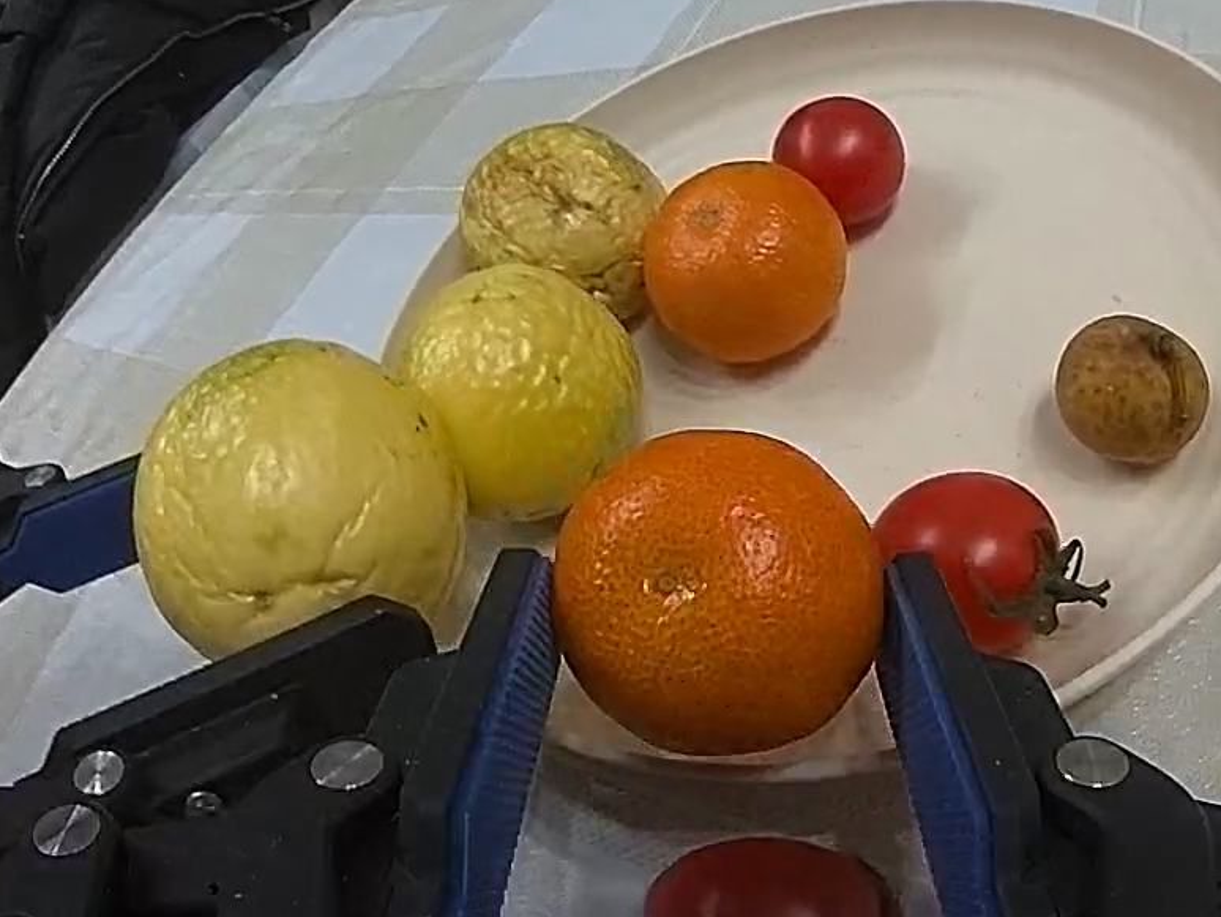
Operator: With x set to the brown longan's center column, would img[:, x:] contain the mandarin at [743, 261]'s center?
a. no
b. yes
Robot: a
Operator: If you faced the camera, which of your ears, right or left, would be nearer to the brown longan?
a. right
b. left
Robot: b
